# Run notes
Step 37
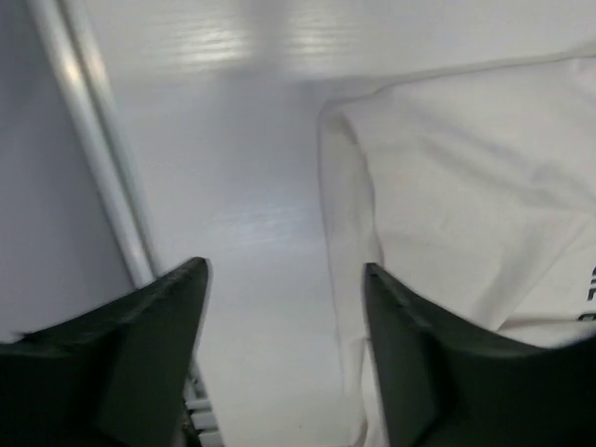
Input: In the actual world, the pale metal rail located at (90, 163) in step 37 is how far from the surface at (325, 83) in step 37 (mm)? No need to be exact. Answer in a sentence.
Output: Measured point to point, the pale metal rail located at (90, 163) in step 37 and the surface at (325, 83) in step 37 are 153 mm apart.
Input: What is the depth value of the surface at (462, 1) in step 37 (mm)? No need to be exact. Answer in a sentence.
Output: The surface at (462, 1) in step 37 has a depth from the camera of 210 mm.
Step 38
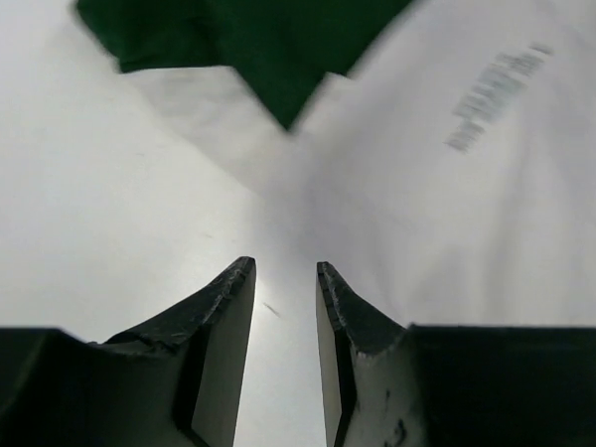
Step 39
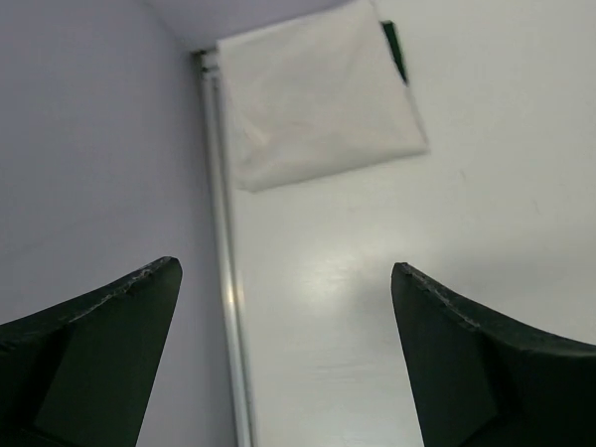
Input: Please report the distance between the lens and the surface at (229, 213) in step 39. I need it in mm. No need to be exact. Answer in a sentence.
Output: The surface at (229, 213) in step 39 lies at roughly 545 mm from the camera.
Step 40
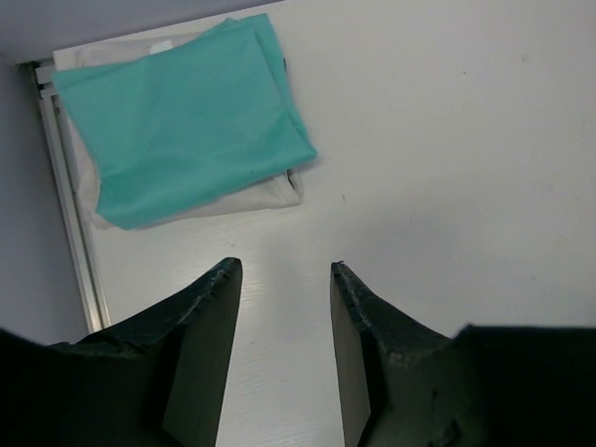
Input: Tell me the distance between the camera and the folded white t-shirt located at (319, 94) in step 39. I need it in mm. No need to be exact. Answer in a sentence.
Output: Measured from the camera, the folded white t-shirt located at (319, 94) in step 39 is 486 mm away.
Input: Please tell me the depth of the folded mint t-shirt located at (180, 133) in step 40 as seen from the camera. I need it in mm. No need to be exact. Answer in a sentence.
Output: The folded mint t-shirt located at (180, 133) in step 40 is at a depth of 399 mm.
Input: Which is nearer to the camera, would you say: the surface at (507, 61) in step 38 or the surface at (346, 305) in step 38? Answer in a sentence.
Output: Of the two, the surface at (507, 61) in step 38 and the surface at (346, 305) in step 38, the one nearest the camera is the surface at (346, 305) in step 38.
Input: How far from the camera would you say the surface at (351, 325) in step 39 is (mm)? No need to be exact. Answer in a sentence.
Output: Relative to the camera, the surface at (351, 325) in step 39 sits at a depth of 477 mm.
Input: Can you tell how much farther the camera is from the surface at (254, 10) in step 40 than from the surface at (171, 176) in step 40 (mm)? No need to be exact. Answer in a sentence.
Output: From the camera, the surface at (254, 10) in step 40 is more distant than the surface at (171, 176) in step 40 by 98 mm.
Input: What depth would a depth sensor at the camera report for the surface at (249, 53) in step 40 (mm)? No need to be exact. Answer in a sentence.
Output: The surface at (249, 53) in step 40 lies at roughly 417 mm from the camera.
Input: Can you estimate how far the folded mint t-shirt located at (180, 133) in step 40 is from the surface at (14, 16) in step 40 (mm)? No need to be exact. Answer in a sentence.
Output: In the real scene, the surface at (14, 16) in step 40 and the folded mint t-shirt located at (180, 133) in step 40 are separated by 224 mm, point to point.
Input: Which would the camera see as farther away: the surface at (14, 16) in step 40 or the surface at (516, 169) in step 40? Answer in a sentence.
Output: Comparing the surface at (14, 16) in step 40 with the surface at (516, 169) in step 40, the object at greater depth is the surface at (516, 169) in step 40.
